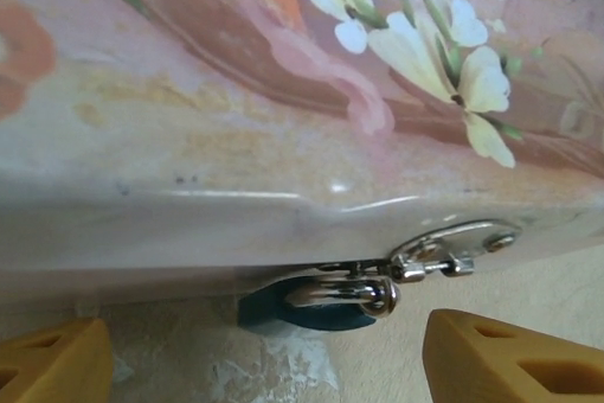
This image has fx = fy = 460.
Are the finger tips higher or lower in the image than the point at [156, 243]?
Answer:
lower
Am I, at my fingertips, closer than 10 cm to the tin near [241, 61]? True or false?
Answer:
true
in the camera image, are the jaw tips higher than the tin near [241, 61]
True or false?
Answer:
false
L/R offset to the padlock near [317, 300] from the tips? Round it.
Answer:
right by 0.01 m
